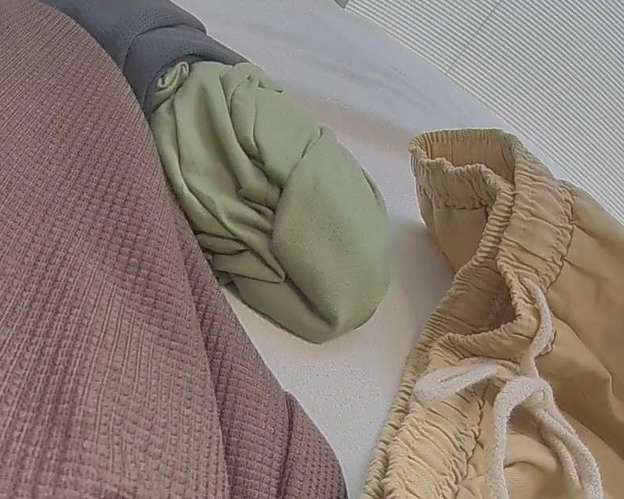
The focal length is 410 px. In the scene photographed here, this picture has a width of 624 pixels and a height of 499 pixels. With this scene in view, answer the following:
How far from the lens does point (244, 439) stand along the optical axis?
0.321 ft

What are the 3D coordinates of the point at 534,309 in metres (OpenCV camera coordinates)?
(0.084, 0.019, 0.143)

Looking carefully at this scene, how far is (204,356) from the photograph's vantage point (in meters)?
0.101

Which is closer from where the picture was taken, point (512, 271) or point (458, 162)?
point (512, 271)

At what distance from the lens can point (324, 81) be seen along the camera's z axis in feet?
1.235

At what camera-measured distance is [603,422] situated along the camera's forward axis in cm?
15.4

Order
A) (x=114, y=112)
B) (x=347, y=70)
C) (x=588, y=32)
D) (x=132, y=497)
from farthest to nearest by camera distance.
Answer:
(x=588, y=32)
(x=347, y=70)
(x=114, y=112)
(x=132, y=497)

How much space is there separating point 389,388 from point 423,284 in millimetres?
76

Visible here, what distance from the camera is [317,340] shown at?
5.96 inches

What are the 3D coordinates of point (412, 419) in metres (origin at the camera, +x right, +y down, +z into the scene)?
(0.030, 0.051, 0.117)

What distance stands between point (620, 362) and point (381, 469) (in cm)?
12.9

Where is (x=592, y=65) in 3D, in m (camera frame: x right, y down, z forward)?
(0.673, -0.528, 0.923)

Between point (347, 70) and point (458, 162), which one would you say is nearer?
point (458, 162)

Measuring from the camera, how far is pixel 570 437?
0.418 ft

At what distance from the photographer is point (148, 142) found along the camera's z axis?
139 mm

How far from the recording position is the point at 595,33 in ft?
2.919

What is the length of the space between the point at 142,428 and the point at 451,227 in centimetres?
17.8

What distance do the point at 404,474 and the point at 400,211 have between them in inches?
7.17

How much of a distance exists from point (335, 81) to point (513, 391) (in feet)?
1.120

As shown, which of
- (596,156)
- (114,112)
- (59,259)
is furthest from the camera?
(596,156)

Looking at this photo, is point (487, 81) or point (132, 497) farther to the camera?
point (487, 81)

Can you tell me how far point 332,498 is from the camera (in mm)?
98

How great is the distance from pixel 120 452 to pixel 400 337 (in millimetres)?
128
